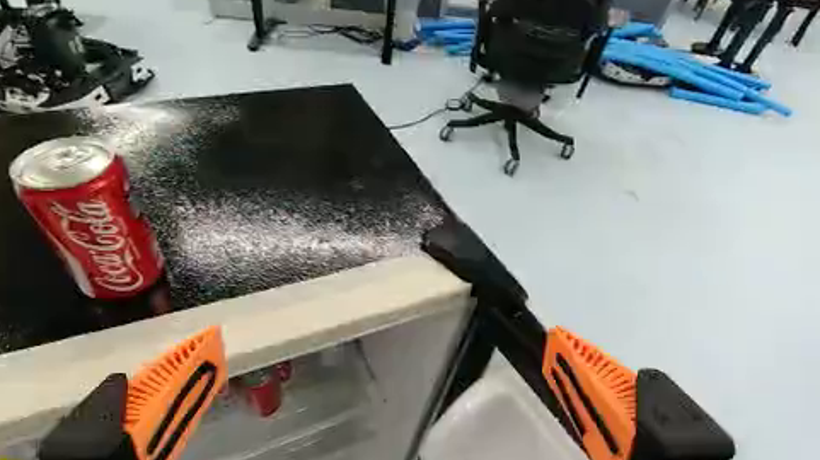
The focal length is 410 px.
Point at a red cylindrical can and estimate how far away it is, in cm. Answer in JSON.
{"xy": [70, 179], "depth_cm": 23.3}
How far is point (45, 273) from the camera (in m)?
0.312
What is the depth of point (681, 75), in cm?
268.4
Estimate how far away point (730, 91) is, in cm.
260.2
